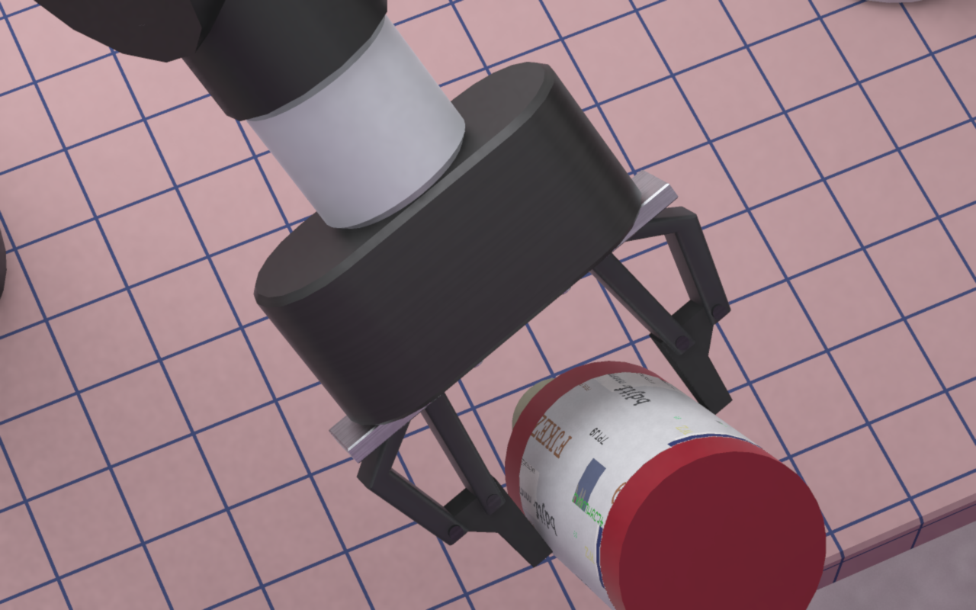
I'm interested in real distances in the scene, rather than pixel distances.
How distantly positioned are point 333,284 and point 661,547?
12.1cm

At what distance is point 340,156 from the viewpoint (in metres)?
0.817

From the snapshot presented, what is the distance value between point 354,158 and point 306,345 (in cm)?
5.9

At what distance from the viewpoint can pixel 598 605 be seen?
1050mm

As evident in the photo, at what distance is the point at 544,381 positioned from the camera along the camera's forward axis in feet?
3.143

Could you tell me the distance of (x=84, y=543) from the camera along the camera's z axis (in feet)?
3.464

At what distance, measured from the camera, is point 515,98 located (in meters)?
0.843

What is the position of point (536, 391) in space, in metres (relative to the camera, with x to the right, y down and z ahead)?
(0.016, 0.029, 0.953)

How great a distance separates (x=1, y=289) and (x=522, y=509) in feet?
0.920

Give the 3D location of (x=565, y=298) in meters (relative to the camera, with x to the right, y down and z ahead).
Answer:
(0.030, -0.002, 1.105)

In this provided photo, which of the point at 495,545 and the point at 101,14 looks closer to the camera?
the point at 101,14

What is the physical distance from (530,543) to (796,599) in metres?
0.089

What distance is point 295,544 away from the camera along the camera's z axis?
1.057 metres

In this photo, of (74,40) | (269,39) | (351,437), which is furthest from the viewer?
(74,40)

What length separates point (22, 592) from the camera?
1047 millimetres

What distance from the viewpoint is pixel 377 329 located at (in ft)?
2.725

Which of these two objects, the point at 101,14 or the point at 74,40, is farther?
the point at 74,40

